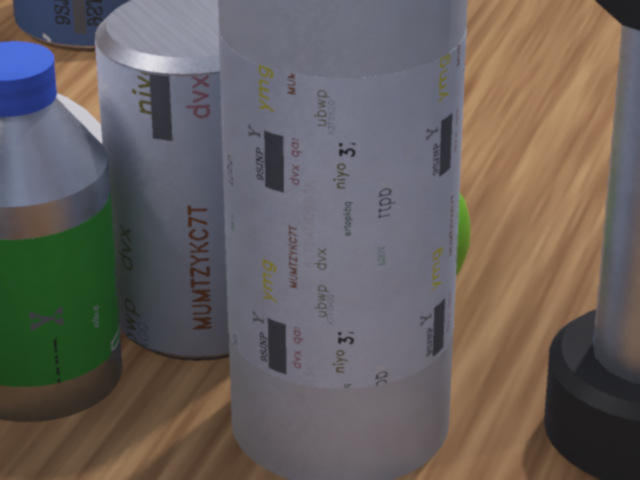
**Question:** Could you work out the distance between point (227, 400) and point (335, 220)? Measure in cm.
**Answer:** around 12.0 cm

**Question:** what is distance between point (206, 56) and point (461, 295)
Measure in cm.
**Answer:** around 15.9 cm

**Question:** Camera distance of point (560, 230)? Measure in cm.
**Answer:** around 75.1 cm

